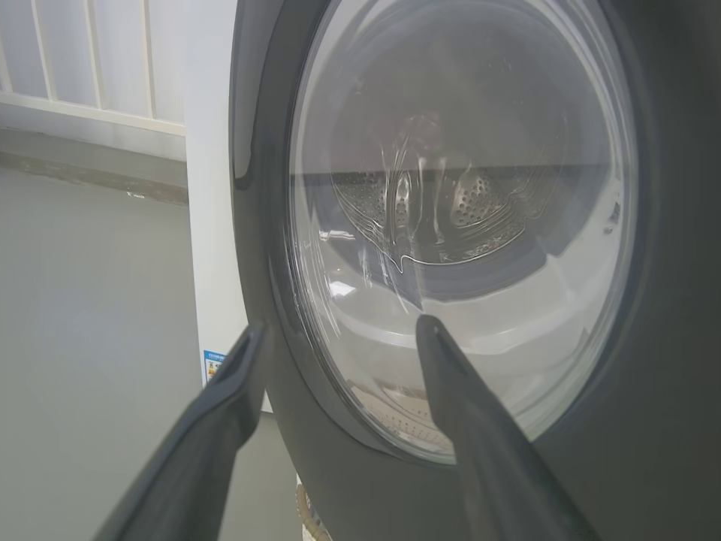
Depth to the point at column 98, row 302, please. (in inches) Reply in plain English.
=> From the viewpoint of this photo, the point at column 98, row 302 is 30.3 in away.
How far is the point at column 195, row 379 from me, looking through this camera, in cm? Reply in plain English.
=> The point at column 195, row 379 sits 65.4 cm from the camera.
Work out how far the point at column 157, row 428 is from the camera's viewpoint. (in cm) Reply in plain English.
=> In camera coordinates, the point at column 157, row 428 has a depth of 56.3 cm.
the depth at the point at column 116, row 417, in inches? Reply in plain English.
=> The distance between the lens and the point at column 116, row 417 is 22.4 in.
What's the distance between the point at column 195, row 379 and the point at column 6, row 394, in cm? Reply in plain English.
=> Straight-line distance, the point at column 195, row 379 to the point at column 6, row 394: 28.6 cm.
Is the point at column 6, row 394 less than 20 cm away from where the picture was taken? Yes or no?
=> No
